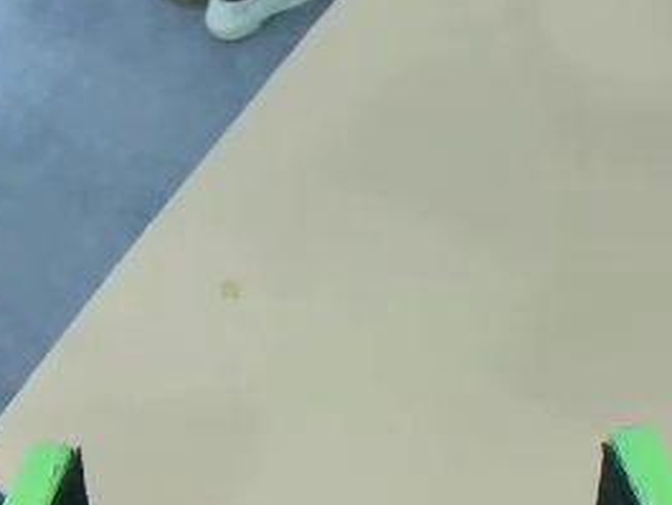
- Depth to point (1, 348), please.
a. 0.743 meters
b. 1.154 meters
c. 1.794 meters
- c
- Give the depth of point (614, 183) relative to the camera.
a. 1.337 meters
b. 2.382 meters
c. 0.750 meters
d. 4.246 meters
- c
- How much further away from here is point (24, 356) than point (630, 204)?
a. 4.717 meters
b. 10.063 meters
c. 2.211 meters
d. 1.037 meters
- d
